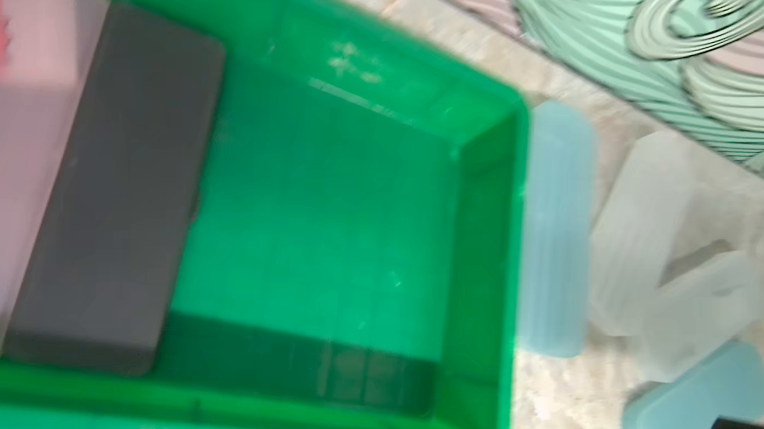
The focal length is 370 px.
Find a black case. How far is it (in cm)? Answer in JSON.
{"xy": [109, 248], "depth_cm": 19.5}
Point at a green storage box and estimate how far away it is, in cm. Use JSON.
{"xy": [339, 339], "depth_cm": 25.8}
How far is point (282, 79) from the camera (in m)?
0.267
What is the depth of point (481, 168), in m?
0.286
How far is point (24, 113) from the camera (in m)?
0.198
